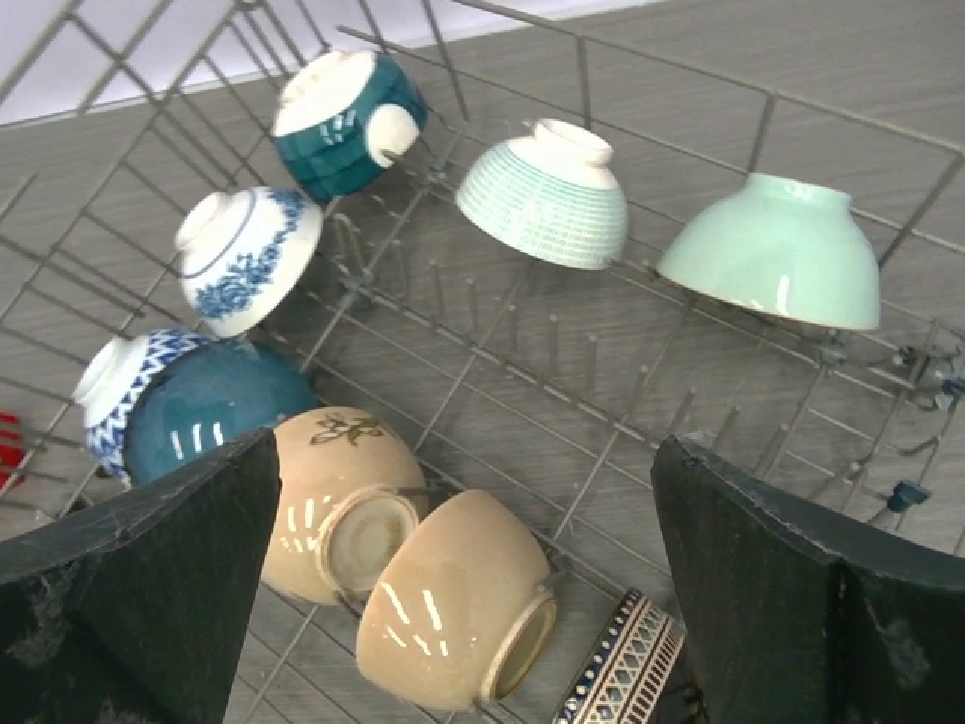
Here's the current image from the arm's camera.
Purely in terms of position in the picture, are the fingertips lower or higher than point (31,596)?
Higher.

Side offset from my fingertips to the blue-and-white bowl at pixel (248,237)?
Left 5.6 inches.

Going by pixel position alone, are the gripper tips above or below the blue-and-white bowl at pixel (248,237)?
Below.

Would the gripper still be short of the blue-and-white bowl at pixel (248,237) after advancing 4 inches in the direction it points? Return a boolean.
True

